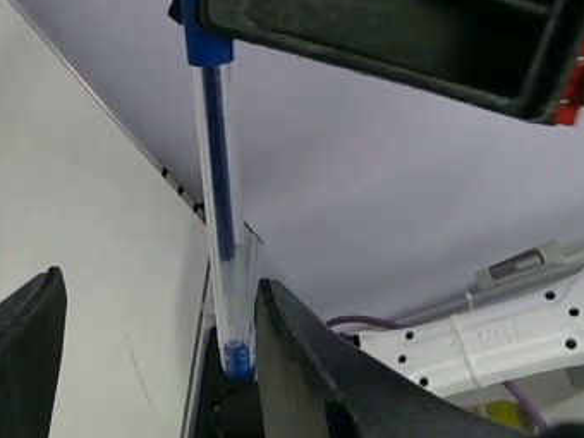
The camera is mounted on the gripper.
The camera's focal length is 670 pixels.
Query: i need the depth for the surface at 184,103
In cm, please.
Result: 71.9 cm.
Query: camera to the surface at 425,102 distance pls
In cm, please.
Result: 72.7 cm.
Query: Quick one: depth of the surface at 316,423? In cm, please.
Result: 8.3 cm.
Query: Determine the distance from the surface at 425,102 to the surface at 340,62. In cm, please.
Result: 59.2 cm.
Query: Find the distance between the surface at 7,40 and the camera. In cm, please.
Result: 55.1 cm.
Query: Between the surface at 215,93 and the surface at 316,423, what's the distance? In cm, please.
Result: 9.2 cm.
